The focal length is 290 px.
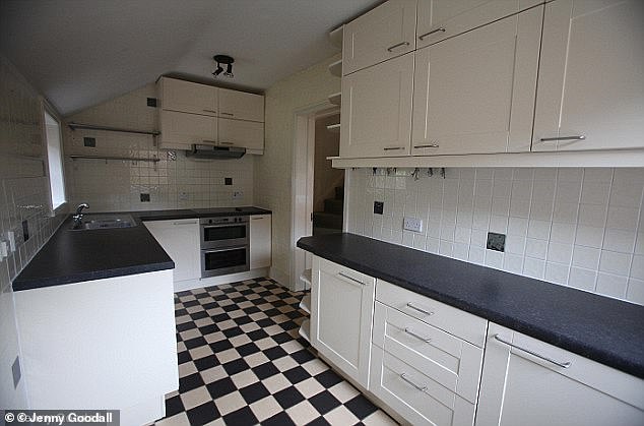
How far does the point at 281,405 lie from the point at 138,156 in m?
3.06

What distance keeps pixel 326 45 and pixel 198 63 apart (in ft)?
4.36

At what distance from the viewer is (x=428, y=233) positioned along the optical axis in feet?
6.28

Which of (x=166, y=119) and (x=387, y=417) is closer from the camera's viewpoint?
(x=387, y=417)

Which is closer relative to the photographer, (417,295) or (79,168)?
(417,295)

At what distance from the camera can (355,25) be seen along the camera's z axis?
1.95 m

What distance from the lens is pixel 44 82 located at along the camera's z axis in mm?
1802

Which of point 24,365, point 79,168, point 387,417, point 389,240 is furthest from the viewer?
point 79,168

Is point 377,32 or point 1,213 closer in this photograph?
point 1,213

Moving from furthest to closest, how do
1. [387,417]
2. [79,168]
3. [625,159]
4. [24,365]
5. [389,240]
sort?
[79,168]
[389,240]
[387,417]
[24,365]
[625,159]

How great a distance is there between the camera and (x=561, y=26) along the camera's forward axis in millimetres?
1104

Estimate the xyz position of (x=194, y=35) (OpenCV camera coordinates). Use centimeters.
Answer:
(-93, -130, 213)

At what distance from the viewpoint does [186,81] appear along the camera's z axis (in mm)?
3189

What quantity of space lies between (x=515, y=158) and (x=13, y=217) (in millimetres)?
2142

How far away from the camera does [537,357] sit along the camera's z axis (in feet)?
3.38

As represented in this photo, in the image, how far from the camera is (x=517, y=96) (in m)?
1.23

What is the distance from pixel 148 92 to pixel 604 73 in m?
3.89

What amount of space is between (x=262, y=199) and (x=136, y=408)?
2719 millimetres

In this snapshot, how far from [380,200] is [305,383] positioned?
4.48 feet

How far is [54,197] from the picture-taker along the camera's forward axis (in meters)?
2.55

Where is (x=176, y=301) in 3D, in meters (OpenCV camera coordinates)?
(-1.53, 0.93, 3.04)

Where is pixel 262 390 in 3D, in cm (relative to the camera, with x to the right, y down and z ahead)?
(-37, 111, 181)

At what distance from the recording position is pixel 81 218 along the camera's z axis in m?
2.73
